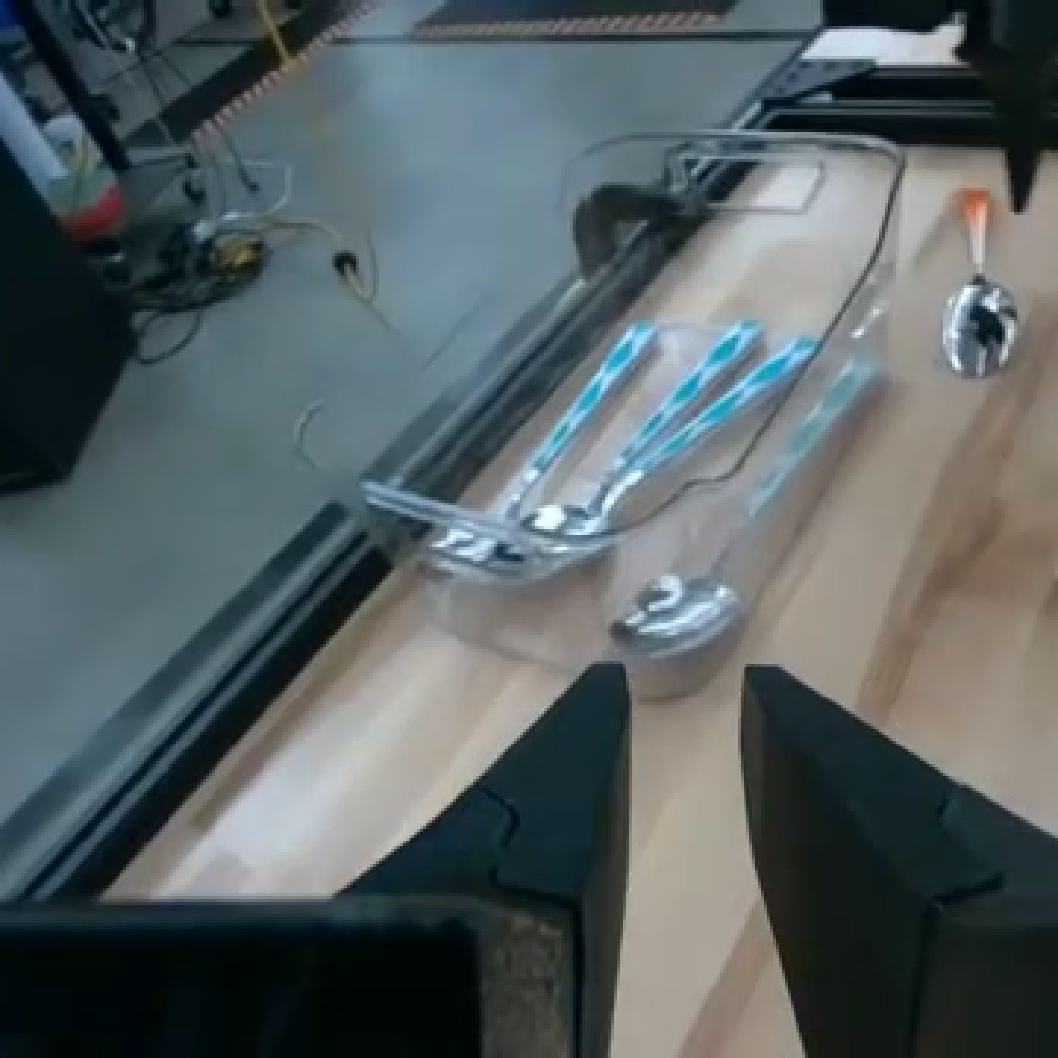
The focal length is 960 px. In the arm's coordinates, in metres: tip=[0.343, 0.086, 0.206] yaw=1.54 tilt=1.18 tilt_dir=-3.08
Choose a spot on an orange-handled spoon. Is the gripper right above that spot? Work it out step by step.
Orange-handled spoon: at (980, 310)
Going straight down, the gripper lands: below the image
Offset right in the image ~ 0.138 m
Offset up in the image ~ 0.352 m
Image right, in the arm's axes = (cos(yaw), sin(yaw)) = (cos(1.54), sin(1.54)) = (0.031, 1.000)
Image up, in the arm's axes = (-sin(yaw), cos(yaw)) = (-1.000, 0.031)
Move = offset right * image right + offset up * image up = 0.138 * (0.031, 1.000) + 0.352 * (-1.000, 0.031) = (-0.348, 0.149) m
Target = tip + move = (0.343, 0.086) + (-0.348, 0.149) = (-0.005, 0.235) m
Length of the move = sqrt((-0.348)**2 + 0.149**2) = 0.379 m
Lined up (within 0.02 m)? 0.379 >= 0.02, so no
